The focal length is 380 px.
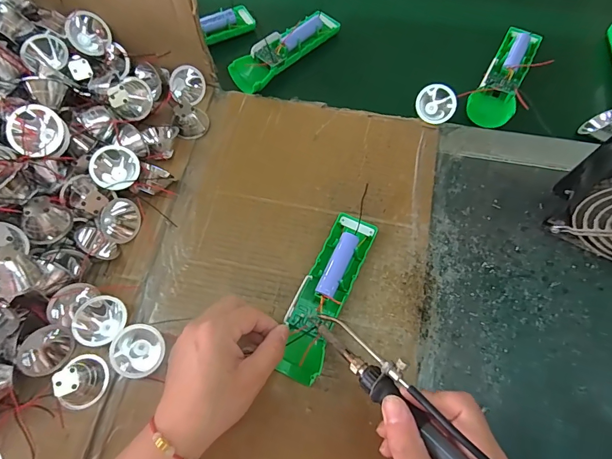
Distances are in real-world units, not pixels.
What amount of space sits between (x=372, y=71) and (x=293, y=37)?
228mm

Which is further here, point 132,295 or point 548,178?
point 548,178

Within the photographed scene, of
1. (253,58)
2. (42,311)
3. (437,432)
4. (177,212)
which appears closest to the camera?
(437,432)

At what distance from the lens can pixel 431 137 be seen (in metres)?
0.42

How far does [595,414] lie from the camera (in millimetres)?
333

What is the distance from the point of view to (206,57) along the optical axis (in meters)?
0.42

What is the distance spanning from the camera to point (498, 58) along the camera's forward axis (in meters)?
0.44

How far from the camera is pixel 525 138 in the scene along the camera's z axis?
1.374 ft

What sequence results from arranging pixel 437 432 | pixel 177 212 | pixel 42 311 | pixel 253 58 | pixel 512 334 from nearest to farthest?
1. pixel 437 432
2. pixel 42 311
3. pixel 512 334
4. pixel 177 212
5. pixel 253 58

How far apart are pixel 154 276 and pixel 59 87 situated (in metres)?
0.20

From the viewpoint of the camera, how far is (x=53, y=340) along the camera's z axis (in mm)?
333

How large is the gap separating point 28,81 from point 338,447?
420 mm

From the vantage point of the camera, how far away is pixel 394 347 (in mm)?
353

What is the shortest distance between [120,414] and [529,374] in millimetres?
359

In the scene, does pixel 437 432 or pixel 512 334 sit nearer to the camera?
pixel 437 432

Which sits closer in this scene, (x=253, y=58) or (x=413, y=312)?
(x=413, y=312)

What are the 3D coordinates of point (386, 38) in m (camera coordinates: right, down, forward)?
(0.131, -0.312, 0.622)

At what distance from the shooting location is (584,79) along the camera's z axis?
47.2 cm

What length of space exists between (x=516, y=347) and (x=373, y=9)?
1.755 ft

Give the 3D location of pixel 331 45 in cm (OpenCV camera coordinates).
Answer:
(4.4, -31.8, 65.3)

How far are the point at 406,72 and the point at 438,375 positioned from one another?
0.48 meters

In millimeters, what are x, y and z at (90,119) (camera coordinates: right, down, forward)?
(-206, -106, 362)

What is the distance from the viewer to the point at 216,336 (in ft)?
0.90
